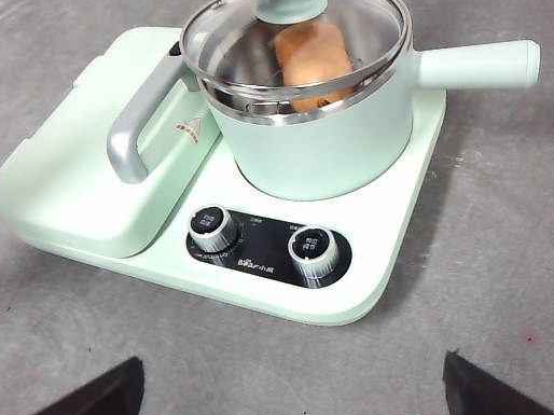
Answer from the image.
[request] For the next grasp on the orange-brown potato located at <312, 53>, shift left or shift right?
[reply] Right
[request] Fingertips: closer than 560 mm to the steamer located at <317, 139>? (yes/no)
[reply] Yes
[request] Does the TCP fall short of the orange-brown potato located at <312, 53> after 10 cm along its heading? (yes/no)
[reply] Yes
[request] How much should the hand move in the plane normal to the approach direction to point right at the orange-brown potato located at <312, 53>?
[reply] Right: 13 mm / up: 80 mm
